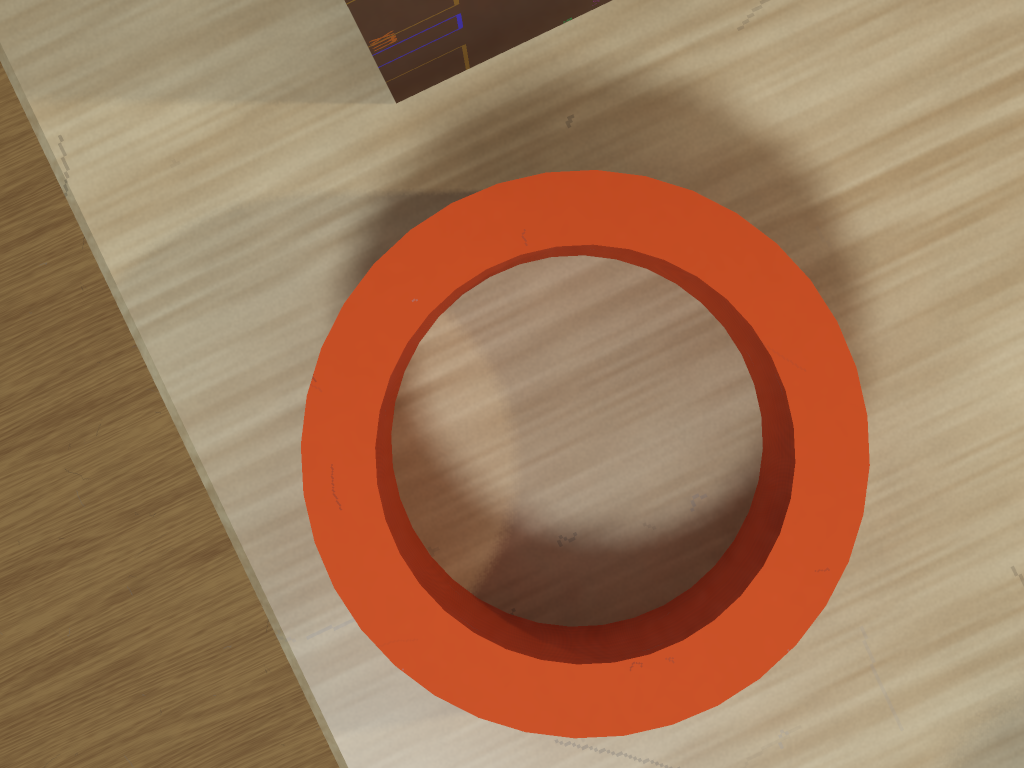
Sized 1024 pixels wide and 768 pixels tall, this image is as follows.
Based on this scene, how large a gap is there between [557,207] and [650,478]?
74mm

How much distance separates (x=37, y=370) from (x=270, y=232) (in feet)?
2.655

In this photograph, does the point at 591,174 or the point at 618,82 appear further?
the point at 618,82

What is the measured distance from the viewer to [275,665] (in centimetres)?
119.3

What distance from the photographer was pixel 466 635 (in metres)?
0.367

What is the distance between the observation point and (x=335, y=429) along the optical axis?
366mm

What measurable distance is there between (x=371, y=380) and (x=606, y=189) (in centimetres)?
5.5

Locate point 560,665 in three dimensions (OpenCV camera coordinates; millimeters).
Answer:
(9, 51, 367)

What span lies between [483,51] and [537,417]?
0.245 feet

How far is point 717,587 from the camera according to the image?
0.392m

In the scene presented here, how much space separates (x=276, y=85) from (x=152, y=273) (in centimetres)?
4.6

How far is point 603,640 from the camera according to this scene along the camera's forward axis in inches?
15.50

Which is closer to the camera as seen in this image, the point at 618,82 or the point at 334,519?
the point at 334,519

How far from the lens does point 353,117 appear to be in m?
0.412

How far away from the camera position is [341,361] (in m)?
0.366

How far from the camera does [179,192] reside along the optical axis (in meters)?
0.413

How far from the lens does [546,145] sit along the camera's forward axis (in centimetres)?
41.3

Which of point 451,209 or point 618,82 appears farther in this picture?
point 618,82

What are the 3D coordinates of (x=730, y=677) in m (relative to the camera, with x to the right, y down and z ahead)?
(0.040, 0.053, 0.367)

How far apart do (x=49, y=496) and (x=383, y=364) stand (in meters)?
0.864

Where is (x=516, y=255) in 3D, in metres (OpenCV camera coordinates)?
(0.001, -0.023, 0.365)
